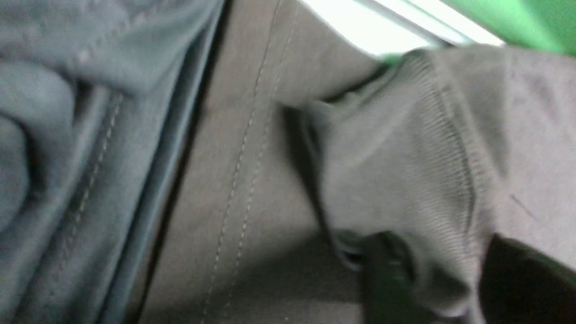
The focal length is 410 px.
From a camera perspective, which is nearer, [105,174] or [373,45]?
[105,174]

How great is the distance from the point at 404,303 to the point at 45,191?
78 mm

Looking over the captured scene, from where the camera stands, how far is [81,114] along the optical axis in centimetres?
8.9

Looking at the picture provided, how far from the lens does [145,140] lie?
100 mm

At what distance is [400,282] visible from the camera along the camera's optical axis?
0.09 meters

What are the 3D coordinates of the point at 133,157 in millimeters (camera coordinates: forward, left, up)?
(98, 38, 2)

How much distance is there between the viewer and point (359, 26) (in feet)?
0.56

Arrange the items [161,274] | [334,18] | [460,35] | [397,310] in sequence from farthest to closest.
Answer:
[460,35] > [334,18] > [161,274] > [397,310]

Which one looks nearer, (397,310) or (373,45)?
(397,310)

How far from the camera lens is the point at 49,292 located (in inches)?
3.64

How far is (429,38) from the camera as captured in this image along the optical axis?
7.77 inches

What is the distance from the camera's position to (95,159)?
93 millimetres

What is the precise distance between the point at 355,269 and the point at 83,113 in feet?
0.32

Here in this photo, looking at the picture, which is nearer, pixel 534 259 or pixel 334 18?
pixel 534 259

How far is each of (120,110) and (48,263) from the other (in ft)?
0.13

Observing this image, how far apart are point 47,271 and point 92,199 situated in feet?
0.06

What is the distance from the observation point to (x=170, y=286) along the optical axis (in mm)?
110

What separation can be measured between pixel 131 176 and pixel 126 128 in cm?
1.2

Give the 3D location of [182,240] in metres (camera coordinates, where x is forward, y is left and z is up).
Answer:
(0.110, 0.029, -0.020)

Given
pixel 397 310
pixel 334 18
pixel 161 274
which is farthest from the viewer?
pixel 334 18

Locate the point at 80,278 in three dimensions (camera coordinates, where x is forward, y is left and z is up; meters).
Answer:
(0.097, 0.050, -0.026)

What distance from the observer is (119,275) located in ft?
0.34
